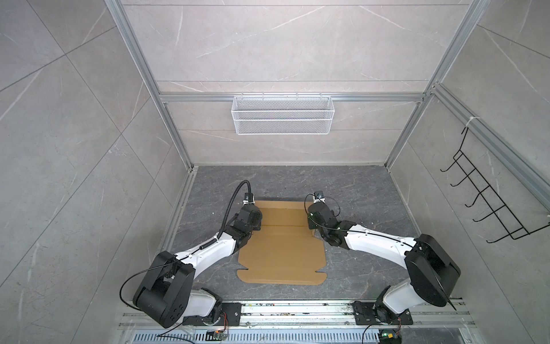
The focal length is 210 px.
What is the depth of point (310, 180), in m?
1.168
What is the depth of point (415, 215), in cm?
107.5
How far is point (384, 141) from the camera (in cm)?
115.9
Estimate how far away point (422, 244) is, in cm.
49.5
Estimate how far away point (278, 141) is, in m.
1.152
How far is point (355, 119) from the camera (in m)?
1.051
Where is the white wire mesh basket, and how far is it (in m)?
(249, 114), 0.919 m
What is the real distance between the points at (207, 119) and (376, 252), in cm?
93.8
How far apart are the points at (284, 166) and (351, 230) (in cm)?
67.9
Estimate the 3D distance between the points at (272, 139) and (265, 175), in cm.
20.1
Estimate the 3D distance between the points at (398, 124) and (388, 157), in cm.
22.7
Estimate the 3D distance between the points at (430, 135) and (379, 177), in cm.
31.7
